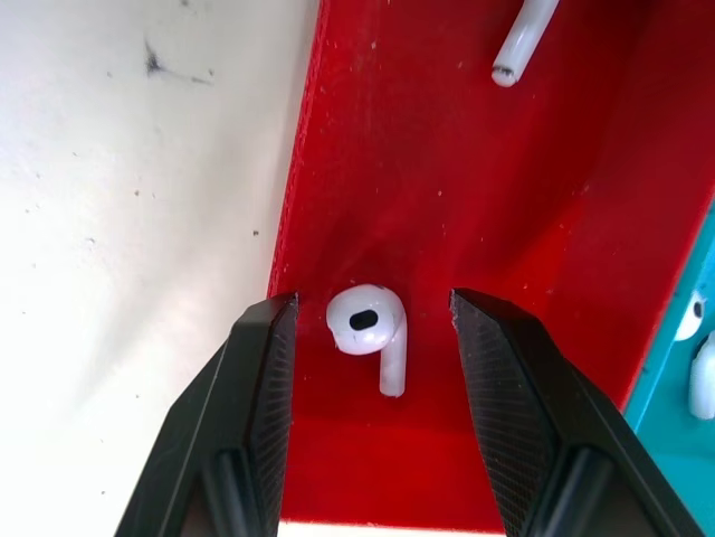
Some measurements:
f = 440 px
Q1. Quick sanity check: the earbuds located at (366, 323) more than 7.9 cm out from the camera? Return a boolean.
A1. True

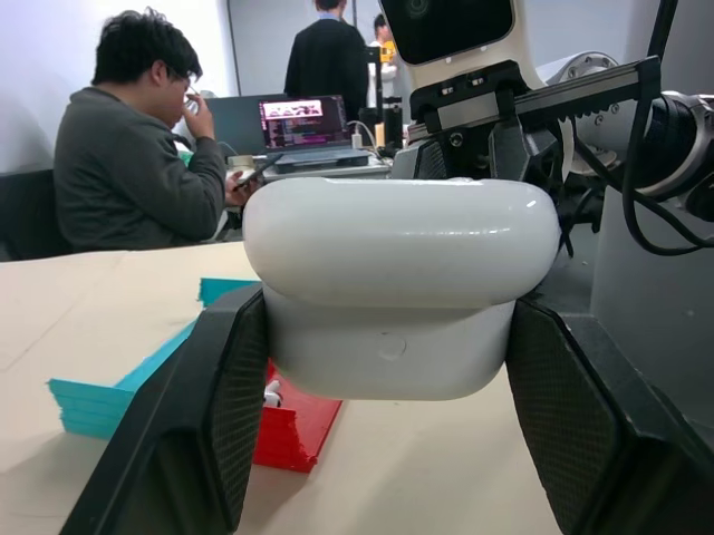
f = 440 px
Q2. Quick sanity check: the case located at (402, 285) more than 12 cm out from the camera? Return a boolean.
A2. False

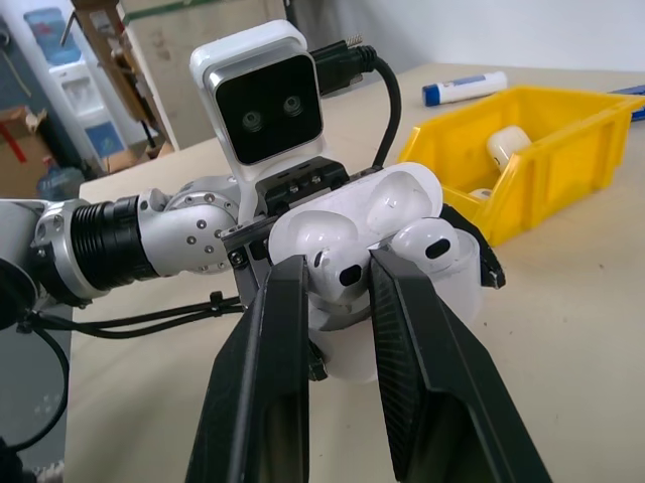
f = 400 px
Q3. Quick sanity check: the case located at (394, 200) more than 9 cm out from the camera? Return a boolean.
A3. True

